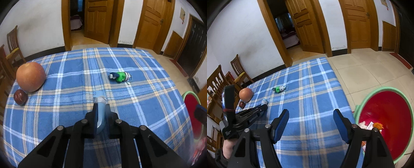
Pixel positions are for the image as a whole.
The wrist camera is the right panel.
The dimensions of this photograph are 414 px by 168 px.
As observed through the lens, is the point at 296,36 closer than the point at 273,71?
No

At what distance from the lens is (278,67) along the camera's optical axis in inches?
62.05

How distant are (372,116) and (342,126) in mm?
348

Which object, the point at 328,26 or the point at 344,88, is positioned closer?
the point at 344,88

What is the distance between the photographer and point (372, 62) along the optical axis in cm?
108.6

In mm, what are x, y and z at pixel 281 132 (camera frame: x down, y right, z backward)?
(51, -35, -80)

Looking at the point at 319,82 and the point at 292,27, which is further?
the point at 292,27

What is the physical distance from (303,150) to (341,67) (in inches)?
50.39

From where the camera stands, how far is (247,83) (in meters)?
1.737

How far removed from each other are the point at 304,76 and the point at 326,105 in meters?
0.151

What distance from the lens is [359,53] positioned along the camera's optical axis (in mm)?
1356

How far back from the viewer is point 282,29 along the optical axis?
2719mm

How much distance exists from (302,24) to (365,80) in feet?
5.702

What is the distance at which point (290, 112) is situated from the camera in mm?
206

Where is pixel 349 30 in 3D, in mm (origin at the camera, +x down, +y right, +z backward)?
(-1136, 741, -1074)

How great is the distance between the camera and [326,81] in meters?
0.244

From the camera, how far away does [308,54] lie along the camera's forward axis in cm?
188.0
